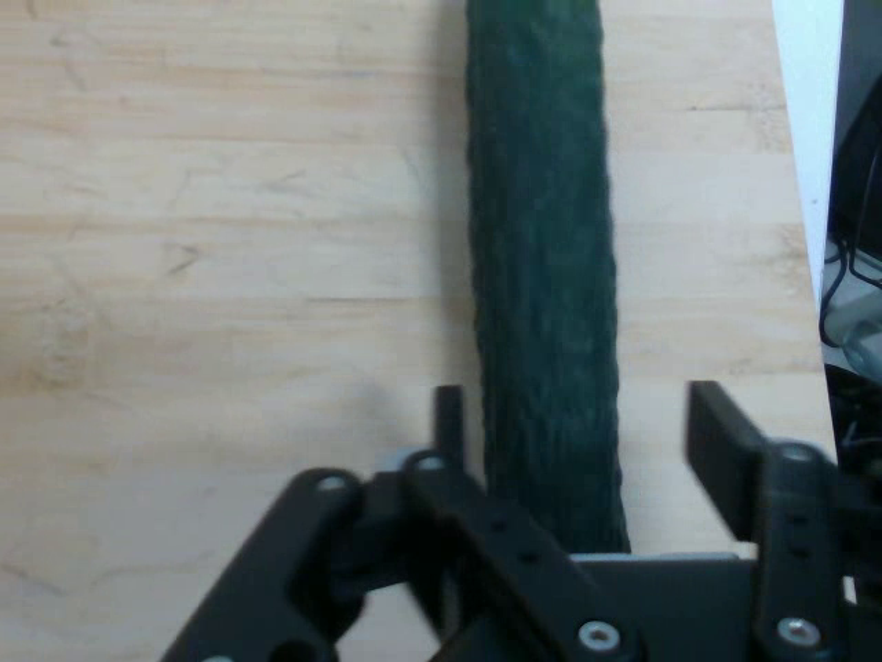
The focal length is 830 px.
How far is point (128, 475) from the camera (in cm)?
22.2
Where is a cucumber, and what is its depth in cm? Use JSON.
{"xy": [540, 224], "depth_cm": 21.8}
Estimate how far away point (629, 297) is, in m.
0.254
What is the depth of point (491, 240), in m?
0.223
